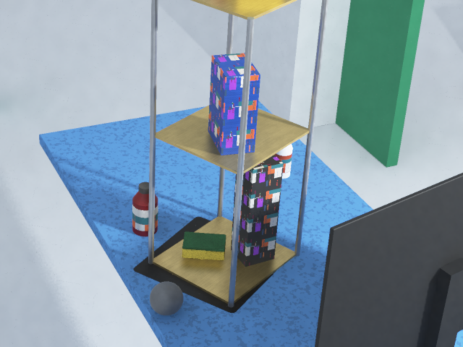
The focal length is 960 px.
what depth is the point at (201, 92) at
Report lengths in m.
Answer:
4.69 m
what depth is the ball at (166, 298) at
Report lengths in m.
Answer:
1.86 m
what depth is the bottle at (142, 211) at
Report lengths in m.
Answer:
2.10 m
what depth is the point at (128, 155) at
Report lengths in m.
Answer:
2.43 m
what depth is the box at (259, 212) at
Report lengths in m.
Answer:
1.99 m
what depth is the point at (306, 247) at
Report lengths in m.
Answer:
2.13 m
